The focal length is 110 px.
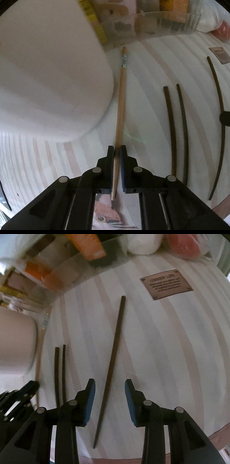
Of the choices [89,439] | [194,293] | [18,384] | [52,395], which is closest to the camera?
[194,293]

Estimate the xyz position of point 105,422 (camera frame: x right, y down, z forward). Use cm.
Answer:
(-1.2, 10.7, 13.3)

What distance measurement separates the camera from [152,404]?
7.3cm

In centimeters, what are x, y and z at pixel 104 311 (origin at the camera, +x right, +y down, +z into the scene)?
(-1.5, -5.4, 15.2)

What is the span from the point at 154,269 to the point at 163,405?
0.664ft

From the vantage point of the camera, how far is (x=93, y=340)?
152mm

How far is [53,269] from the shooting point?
0.429ft

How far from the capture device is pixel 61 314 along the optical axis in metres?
0.18

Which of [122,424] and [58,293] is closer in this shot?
[122,424]

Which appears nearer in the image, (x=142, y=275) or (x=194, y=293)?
(x=194, y=293)

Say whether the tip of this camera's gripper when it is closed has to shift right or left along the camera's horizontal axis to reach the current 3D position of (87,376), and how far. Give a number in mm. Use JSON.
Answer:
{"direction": "left", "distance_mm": 34}

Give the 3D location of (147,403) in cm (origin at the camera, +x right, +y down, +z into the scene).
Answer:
(2.6, 4.2, 7.4)

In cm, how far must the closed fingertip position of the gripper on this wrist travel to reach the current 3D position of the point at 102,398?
3.0

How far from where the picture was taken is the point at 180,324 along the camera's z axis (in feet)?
0.40

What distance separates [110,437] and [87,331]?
16.8cm

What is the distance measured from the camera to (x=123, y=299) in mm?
146

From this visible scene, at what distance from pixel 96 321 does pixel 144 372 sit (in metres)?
0.10

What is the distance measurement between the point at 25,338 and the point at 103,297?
6.64 inches

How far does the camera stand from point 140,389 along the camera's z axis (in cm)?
12.7

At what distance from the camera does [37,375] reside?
0.18 meters

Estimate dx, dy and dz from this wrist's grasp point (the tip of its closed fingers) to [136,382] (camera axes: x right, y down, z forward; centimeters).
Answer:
(3.0, -0.2, 0.2)

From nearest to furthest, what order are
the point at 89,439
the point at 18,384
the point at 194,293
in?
the point at 194,293
the point at 89,439
the point at 18,384

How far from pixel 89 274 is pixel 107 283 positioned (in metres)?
0.05

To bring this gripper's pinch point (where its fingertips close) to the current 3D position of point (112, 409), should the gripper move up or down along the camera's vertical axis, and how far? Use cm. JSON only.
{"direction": "down", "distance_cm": 4.0}

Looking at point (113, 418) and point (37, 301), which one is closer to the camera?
point (113, 418)

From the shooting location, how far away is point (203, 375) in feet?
0.34

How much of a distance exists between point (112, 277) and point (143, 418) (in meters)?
0.19
